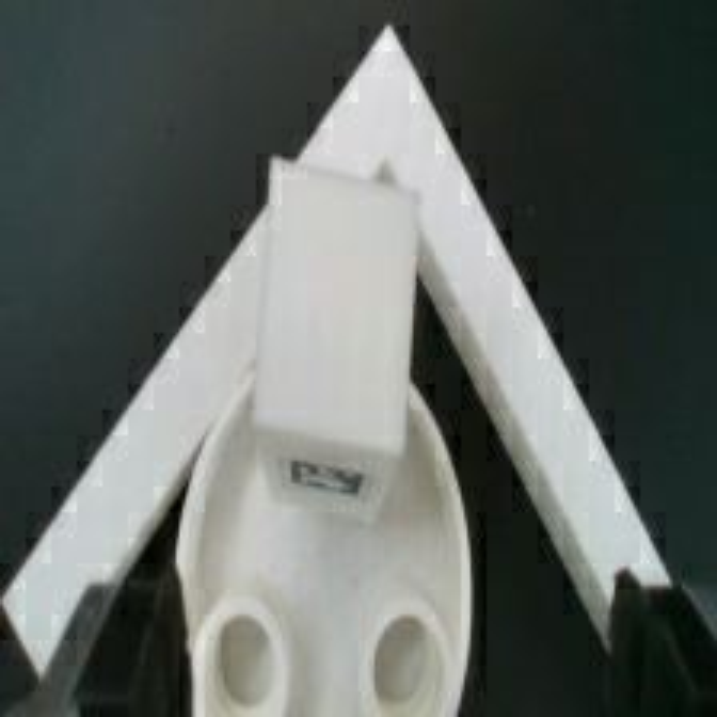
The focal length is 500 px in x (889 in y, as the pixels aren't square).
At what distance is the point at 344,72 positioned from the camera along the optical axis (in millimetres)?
211

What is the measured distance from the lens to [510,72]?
0.217 m

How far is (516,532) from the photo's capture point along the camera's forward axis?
0.690 ft

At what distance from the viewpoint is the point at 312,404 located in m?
0.115

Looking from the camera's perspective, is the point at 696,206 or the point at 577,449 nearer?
the point at 577,449

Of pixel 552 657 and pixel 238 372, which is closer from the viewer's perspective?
pixel 238 372

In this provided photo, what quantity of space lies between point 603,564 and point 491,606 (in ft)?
0.149

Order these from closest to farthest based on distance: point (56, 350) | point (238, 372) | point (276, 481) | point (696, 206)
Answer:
point (276, 481) → point (238, 372) → point (56, 350) → point (696, 206)

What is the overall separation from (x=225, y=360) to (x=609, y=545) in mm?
141

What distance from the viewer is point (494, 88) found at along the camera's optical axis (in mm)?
216

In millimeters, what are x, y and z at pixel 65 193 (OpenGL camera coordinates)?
(-118, 36, -201)

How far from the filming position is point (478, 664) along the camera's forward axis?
207 millimetres

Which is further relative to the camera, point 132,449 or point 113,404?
point 113,404

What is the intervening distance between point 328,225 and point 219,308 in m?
0.071

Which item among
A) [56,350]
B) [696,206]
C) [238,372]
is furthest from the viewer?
[696,206]

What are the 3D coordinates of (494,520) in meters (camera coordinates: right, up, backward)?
(0.054, -0.039, -0.210)

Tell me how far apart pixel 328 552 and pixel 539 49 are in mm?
149

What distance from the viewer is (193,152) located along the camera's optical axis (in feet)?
0.674

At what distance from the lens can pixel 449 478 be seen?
0.178m

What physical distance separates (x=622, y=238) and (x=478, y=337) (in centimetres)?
8.3

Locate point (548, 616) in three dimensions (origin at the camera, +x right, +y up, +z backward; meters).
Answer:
(0.077, -0.061, -0.210)

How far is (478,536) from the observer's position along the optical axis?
20.9 cm

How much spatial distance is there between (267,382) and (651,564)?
14.9 cm
